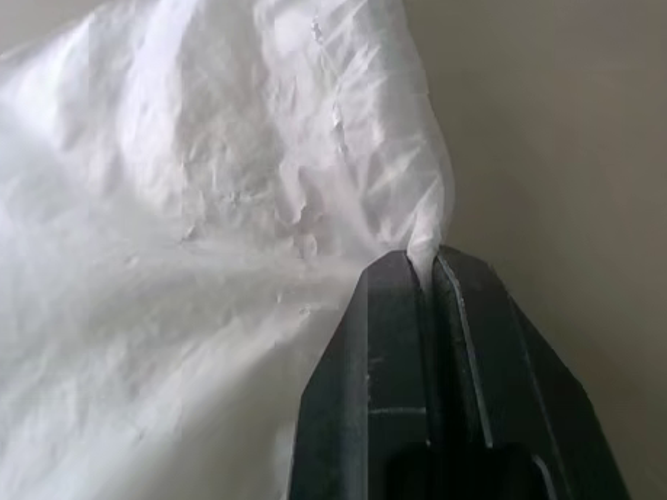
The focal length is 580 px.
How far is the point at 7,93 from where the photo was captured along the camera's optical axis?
0.529ft

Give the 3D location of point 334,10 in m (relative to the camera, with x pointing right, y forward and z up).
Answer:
(0.000, 0.119, 0.050)

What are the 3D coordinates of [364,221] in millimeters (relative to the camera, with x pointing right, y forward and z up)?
(5, 101, 5)

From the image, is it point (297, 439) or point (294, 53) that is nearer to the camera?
point (297, 439)

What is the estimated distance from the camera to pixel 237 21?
0.436ft

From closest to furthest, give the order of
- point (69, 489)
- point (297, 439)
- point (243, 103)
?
point (297, 439) → point (69, 489) → point (243, 103)

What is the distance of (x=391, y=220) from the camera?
0.098m

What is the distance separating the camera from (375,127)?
4.12 inches

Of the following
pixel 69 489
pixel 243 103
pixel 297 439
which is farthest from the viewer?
pixel 243 103

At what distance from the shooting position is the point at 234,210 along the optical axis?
116mm

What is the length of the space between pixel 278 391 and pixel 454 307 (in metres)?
0.033

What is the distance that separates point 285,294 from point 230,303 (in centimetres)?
1.1

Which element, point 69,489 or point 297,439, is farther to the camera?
point 69,489

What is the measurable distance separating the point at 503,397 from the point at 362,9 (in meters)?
0.086

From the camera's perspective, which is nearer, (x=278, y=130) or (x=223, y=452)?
(x=223, y=452)

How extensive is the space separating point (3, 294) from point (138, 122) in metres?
0.047

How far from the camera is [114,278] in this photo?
0.376 feet

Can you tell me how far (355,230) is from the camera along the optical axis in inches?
3.99

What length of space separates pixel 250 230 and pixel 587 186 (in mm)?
63

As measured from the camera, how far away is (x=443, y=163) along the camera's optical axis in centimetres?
9.9

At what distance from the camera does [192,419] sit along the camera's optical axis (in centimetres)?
9.0

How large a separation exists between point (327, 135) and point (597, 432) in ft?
0.236

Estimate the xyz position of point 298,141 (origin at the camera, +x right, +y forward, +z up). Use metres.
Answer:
(-0.007, 0.116, 0.022)
